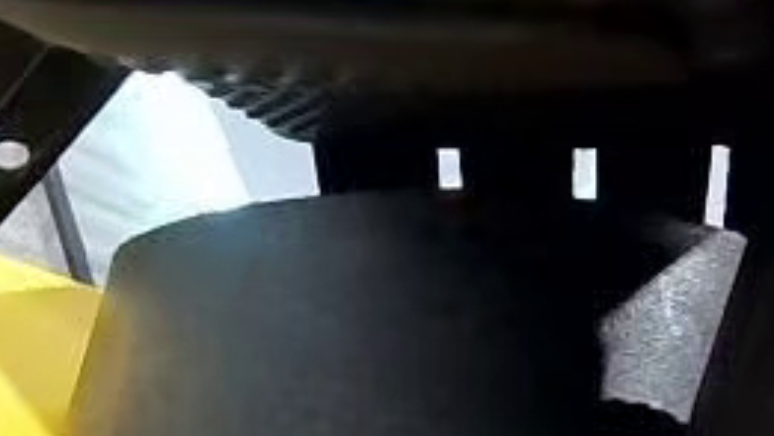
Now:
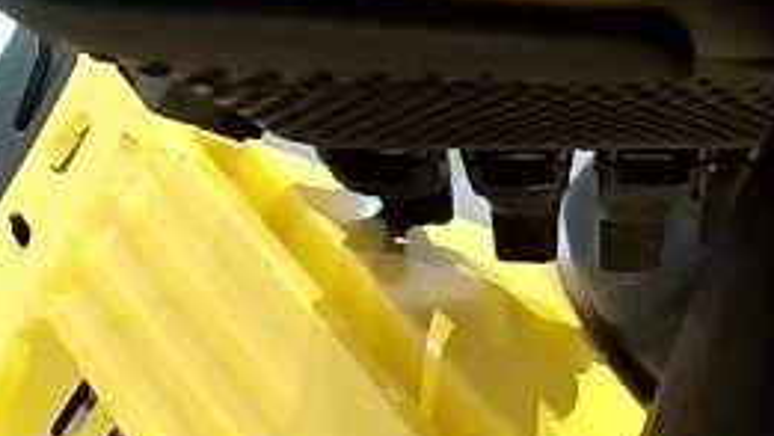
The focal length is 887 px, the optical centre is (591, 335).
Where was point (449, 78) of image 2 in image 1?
on the gripper
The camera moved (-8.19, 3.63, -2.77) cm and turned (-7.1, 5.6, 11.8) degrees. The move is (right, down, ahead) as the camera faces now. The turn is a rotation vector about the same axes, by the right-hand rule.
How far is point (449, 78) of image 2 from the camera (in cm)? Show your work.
Same point in image 1: it moves with the camera, so can't triangulate
Estimated depth ≈ 6.7 cm
